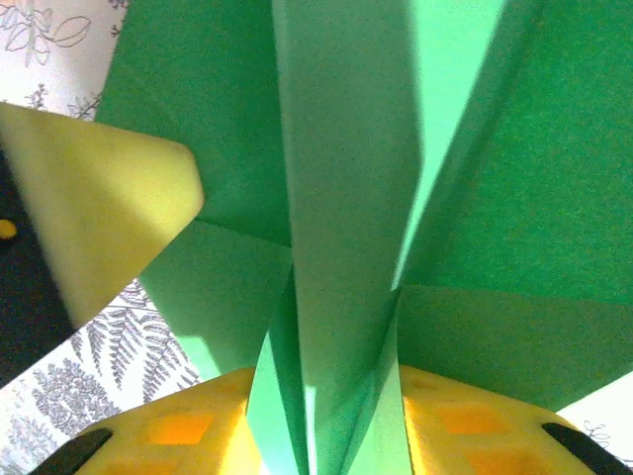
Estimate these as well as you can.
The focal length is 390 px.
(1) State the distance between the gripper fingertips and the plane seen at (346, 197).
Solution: Distance is 4.7 centimetres.
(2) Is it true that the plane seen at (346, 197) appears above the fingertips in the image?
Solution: Yes.
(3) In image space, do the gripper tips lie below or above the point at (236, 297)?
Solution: In the picture, the gripper tips are below the point at (236, 297).
